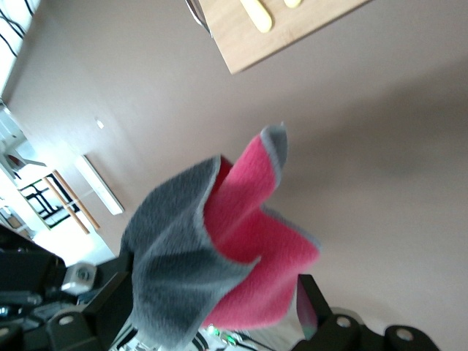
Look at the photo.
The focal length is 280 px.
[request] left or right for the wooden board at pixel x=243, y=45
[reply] right
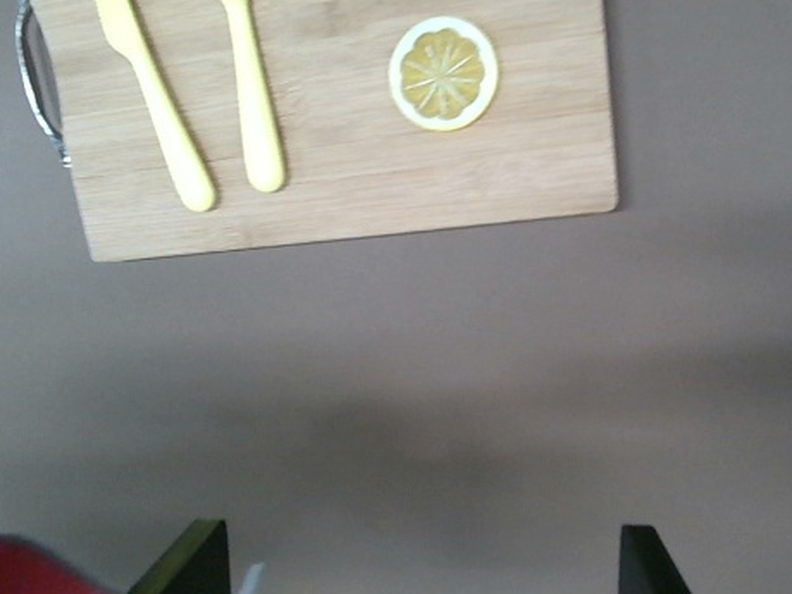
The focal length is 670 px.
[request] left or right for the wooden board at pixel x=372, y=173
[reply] left
